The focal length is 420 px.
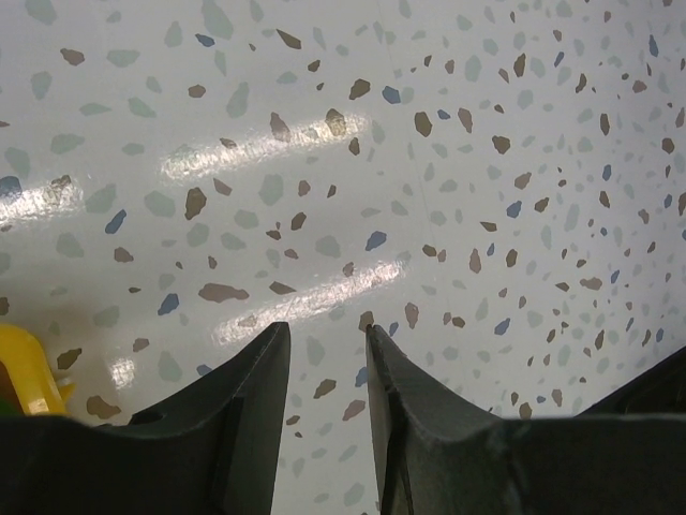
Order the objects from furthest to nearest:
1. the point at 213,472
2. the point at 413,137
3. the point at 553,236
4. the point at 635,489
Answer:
the point at 553,236 → the point at 413,137 → the point at 213,472 → the point at 635,489

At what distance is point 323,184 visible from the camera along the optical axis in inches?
11.51

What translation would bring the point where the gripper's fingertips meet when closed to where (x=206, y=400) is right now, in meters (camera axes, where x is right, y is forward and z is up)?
(-0.019, -0.070, -0.002)

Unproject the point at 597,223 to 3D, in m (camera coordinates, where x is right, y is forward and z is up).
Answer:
(0.240, 0.402, 0.036)

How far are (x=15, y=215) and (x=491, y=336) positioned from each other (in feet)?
1.140

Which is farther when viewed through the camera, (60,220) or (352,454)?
(352,454)

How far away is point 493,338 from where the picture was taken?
14.33 inches

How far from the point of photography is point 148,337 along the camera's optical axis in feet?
0.844

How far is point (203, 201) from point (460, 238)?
20.0cm

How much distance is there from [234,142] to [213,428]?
23.4 centimetres

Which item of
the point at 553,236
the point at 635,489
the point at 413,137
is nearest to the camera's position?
the point at 635,489

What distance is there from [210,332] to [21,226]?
0.120 m

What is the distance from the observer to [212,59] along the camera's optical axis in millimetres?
258

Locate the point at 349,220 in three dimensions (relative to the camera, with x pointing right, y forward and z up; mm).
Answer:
(0, 303, 29)

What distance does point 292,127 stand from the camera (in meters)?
0.281

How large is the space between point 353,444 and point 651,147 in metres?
0.413

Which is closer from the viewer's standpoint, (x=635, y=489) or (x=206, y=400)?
(x=635, y=489)

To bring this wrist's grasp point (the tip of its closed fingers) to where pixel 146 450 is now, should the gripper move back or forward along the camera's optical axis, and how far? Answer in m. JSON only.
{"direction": "back", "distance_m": 0.105}

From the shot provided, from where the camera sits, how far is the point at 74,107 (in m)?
0.233

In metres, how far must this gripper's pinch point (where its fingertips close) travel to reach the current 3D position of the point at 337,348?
0.164

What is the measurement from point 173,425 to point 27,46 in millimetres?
258

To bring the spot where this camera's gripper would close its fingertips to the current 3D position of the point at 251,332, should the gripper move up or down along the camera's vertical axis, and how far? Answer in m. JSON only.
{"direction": "down", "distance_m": 0.023}

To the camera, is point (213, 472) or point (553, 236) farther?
point (553, 236)

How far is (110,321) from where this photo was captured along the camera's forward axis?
249mm

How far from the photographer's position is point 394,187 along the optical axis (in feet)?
1.031

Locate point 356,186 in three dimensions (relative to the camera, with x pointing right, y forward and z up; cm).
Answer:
(0.5, 30.2, 5.4)

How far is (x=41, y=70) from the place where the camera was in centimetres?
22.5
